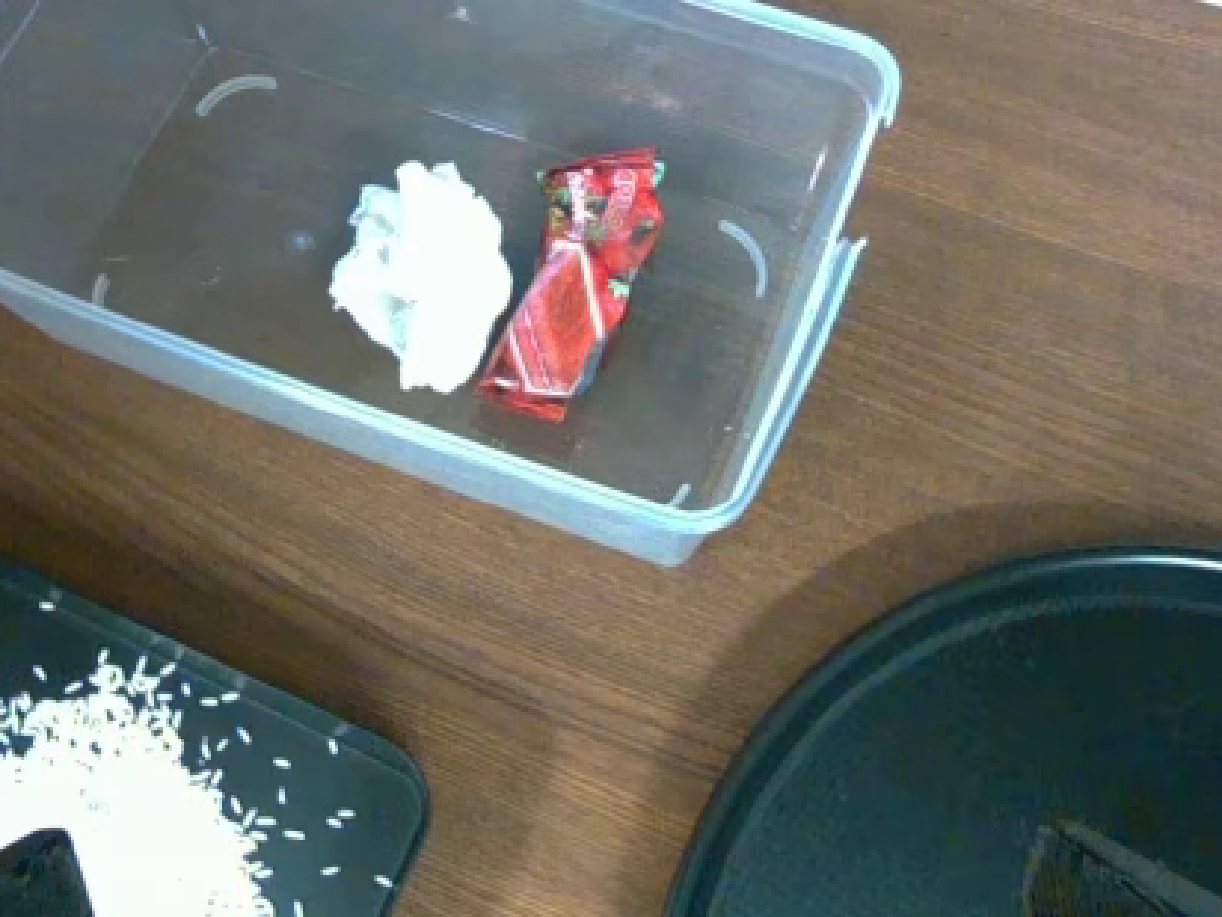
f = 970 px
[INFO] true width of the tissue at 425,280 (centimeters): 6.8
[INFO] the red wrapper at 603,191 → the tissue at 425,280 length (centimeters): 8.4
